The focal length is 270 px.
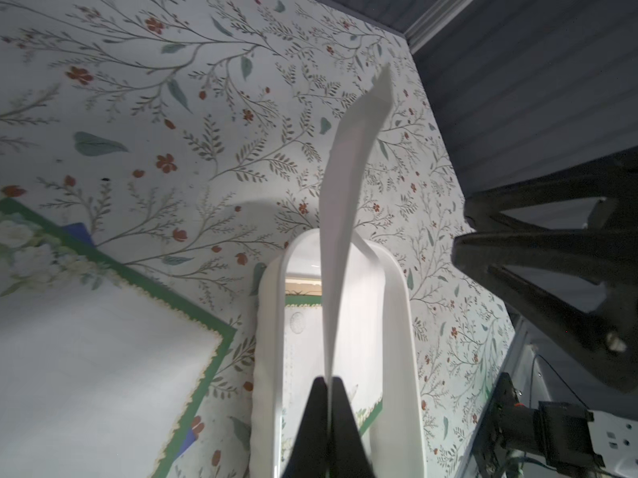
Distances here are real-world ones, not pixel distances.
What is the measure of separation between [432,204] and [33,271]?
53.1cm

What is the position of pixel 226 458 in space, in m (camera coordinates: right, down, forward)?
(-0.071, 0.159, 0.210)

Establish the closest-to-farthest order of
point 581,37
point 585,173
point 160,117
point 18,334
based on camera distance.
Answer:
point 585,173 < point 18,334 < point 160,117 < point 581,37

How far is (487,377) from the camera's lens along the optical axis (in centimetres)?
49.2

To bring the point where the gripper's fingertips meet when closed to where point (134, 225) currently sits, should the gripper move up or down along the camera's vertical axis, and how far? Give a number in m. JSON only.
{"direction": "up", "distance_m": 0.060}

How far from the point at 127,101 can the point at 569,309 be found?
312 mm

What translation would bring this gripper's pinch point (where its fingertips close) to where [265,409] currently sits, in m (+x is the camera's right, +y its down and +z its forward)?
(-0.041, 0.063, 0.097)

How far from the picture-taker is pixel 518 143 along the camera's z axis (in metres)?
0.589

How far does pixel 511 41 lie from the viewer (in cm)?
55.6

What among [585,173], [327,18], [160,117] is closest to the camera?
[585,173]

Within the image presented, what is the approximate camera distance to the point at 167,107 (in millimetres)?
246

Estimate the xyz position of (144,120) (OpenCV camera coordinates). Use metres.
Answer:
(-0.147, -0.094, 0.231)

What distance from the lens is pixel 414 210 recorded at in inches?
18.56

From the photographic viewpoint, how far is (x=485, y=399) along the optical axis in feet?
1.537

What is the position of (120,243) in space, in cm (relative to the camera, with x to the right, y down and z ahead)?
(-14.5, 0.3, 20.1)

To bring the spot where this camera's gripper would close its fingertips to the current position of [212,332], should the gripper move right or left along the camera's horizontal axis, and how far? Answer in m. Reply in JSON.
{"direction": "left", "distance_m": 0.090}

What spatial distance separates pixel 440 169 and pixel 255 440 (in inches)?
22.17

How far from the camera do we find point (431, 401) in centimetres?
37.7

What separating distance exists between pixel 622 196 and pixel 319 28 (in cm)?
44.3

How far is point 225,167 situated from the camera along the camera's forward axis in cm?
26.7

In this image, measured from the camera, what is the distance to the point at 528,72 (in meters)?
0.549

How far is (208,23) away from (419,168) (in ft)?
1.305

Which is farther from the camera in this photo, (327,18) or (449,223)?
(449,223)

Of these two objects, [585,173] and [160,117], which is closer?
[585,173]

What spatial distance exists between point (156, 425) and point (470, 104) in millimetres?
779

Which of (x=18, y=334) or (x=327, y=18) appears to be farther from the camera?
(x=327, y=18)

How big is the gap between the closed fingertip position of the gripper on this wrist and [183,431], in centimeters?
16.3
